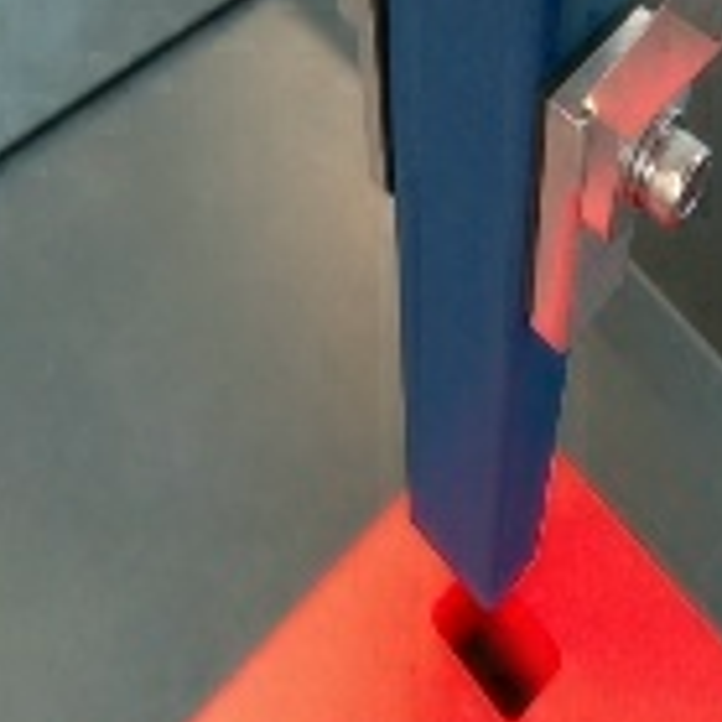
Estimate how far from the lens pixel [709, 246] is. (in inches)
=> About 12.6 inches from the camera.
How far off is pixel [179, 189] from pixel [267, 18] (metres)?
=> Somewhere around 0.097 metres.
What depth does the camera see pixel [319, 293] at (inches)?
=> The depth is 14.1 inches.
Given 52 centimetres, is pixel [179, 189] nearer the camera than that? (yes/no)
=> yes
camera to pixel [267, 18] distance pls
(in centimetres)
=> Roughly 43.8 centimetres from the viewpoint.
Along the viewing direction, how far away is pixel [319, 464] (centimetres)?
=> I'd say 32.4 centimetres.
